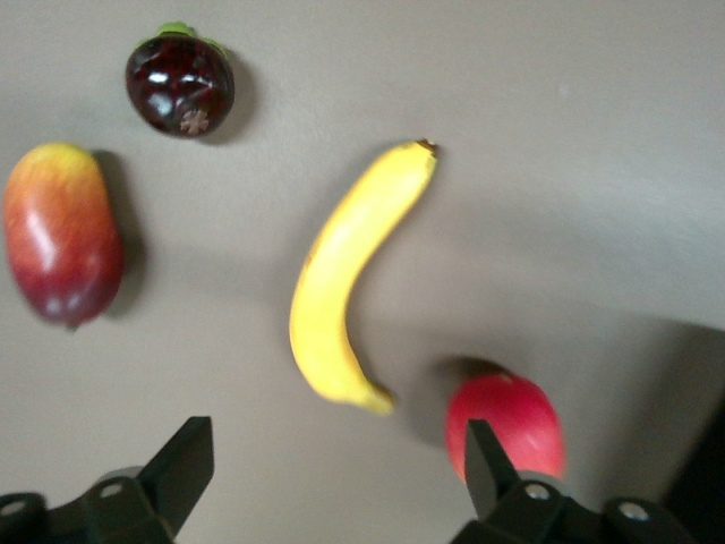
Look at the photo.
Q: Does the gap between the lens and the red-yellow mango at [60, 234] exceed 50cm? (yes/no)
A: no
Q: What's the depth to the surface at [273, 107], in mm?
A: 291mm
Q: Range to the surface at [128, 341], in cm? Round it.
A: 34cm
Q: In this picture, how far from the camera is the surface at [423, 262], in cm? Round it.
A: 31cm
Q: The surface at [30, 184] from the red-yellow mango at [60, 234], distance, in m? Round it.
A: 0.03m
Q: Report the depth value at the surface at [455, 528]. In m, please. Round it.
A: 0.35m
